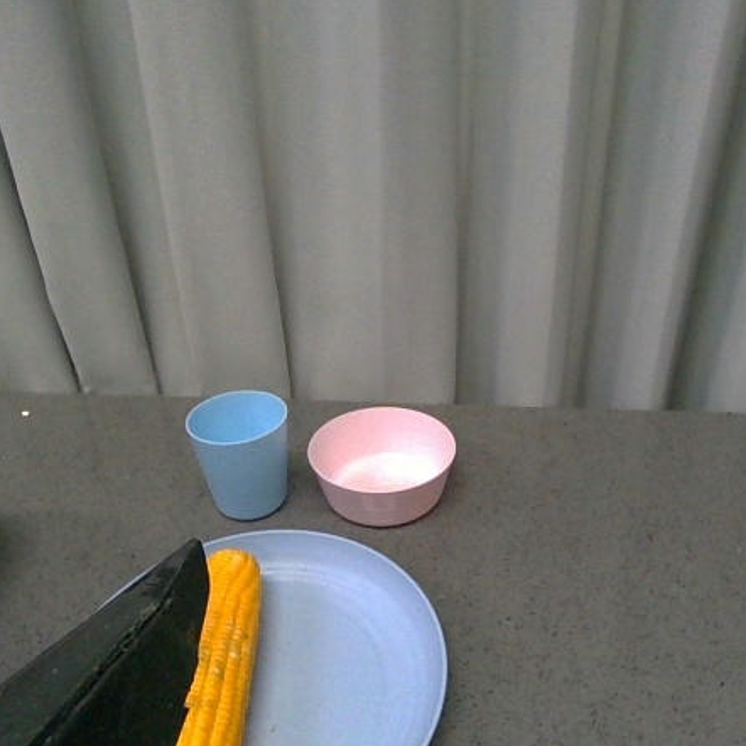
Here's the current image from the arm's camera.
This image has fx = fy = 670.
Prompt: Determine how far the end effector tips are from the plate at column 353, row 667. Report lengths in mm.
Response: 341

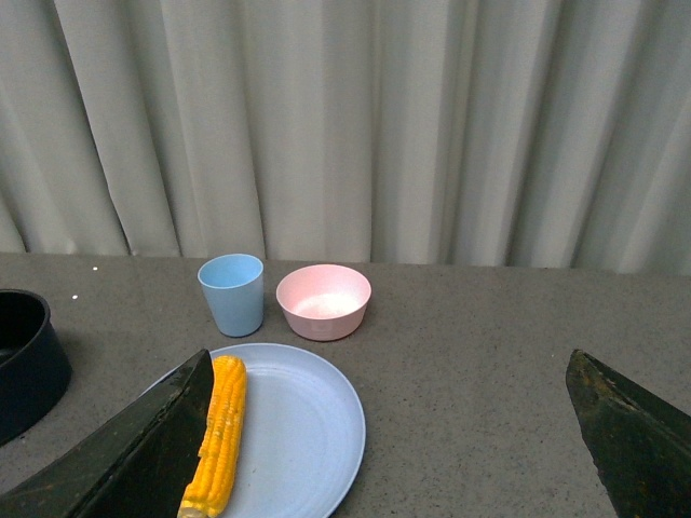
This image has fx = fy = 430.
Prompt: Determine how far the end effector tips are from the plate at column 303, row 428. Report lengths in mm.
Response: 344

